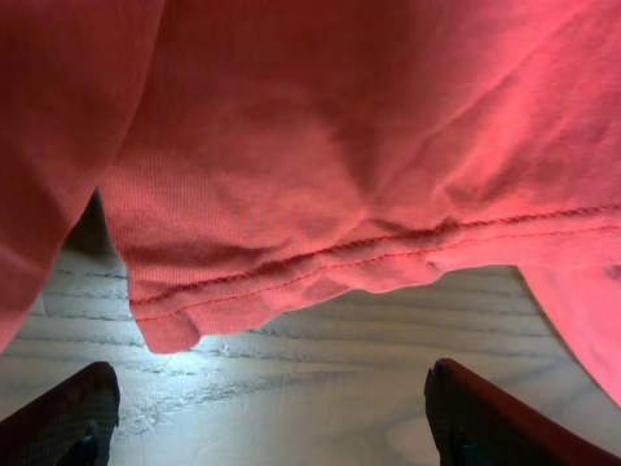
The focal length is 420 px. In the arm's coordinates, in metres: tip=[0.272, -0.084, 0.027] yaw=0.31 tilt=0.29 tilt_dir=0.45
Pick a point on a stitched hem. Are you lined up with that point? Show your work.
Stitched hem: at (585, 211)
Spot straight below the gripper: (238, 303)
Offset right in the picture ≈ 0.101 m
Offset up in the picture ≈ 0.026 m
Picture right, in the arm's axes = (cos(yaw), sin(yaw)) = (cos(0.31), sin(0.31)) = (0.952, 0.305)
Picture up, in the arm's axes = (-sin(yaw), cos(yaw)) = (-0.305, 0.952)
Move = offset right * picture right + offset up * picture up = 0.101 * (0.952, 0.305) + 0.026 * (-0.305, 0.952) = (0.088, 0.056) m
New position = tip + move = (0.272, -0.084) + (0.088, 0.056) = (0.360, -0.028) m
Length of the move = sqrt(0.088^2 + 0.056^2) = 0.104 m
Lined up (within 0.02 m)? 0.104 >= 0.02, so no
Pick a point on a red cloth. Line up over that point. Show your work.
Red cloth: at (331, 148)
Spot straight below the gripper: (238, 303)
Offset right in the picture ≈ 0.026 m
Offset up in the picture ≈ 0.045 m
Picture right, in the arm's axes = (cos(yaw), sin(yaw)) = (cos(0.31), sin(0.31)) = (0.952, 0.305)
Picture up, in the arm's axes = (-sin(yaw), cos(yaw)) = (-0.305, 0.952)
Move = offset right * picture right + offset up * picture up = 0.026 * (0.952, 0.305) + 0.045 * (-0.305, 0.952) = (0.011, 0.051) m
New position = tip + move = (0.272, -0.084) + (0.011, 0.051) = (0.283, -0.033) m
Length of the move = sqrt(0.011^2 + 0.051^2) = 0.052 m
Lined up before the move (within 0.02 m)? 0.052 >= 0.02, so no
